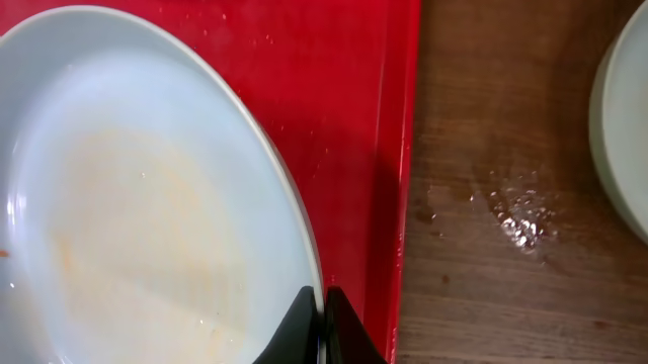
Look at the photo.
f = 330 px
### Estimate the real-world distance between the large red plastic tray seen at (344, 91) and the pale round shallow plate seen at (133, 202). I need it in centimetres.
about 11.9cm

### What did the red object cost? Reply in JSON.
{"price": null, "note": "can't tell from the photo"}

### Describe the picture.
A white dish with faint yellowish stains sits over a red tray on a wet brown wooden surface, with part of another white dish at the right and dark gripper tips at the bottom.

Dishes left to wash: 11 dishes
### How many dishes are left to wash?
There are 11 dishes left to wash.

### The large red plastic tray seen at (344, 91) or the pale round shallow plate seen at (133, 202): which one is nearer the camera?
the pale round shallow plate

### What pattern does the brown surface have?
Wood grain

